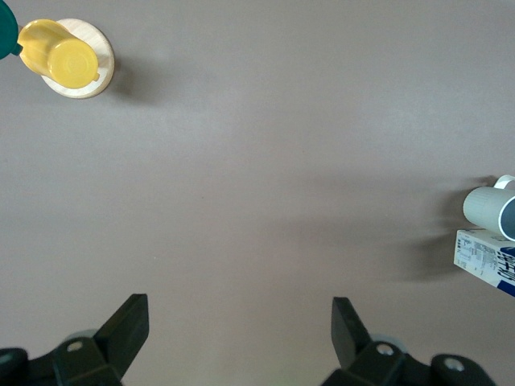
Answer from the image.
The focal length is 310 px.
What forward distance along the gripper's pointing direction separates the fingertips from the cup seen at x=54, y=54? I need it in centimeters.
25.7 cm
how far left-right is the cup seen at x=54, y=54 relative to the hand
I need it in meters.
Left 0.257 m
